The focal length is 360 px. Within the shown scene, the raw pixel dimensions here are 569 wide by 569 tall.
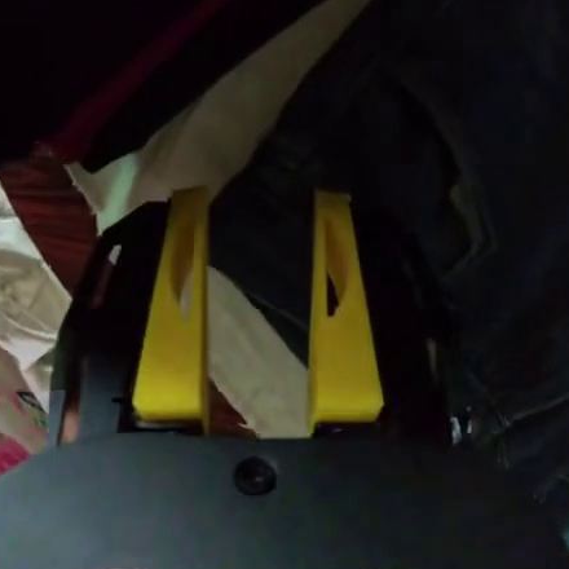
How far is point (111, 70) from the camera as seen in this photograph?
0.565 feet

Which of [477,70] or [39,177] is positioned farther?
[39,177]

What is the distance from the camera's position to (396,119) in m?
0.203

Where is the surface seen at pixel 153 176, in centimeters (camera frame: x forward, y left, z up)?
(27.9, 11.0, 8.7)

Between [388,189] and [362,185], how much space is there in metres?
0.017

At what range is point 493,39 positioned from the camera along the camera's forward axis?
0.559 feet

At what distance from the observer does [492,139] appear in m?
0.194

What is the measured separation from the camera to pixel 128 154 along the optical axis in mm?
272

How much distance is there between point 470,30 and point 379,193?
12.2cm

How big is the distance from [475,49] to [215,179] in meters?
0.209

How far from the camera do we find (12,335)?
0.441m

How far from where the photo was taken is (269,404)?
36.3 centimetres

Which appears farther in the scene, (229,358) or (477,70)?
(229,358)

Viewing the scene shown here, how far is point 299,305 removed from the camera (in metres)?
0.275

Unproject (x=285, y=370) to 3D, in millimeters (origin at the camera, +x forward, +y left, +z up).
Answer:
(342, -1, -81)

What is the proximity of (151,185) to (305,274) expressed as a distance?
0.148 metres

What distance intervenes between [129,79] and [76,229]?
0.607 feet

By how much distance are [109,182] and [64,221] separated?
7.4 centimetres

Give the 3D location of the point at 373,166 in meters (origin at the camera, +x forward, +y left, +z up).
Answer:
(0.218, -0.057, 0.073)

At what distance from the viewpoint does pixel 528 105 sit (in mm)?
184
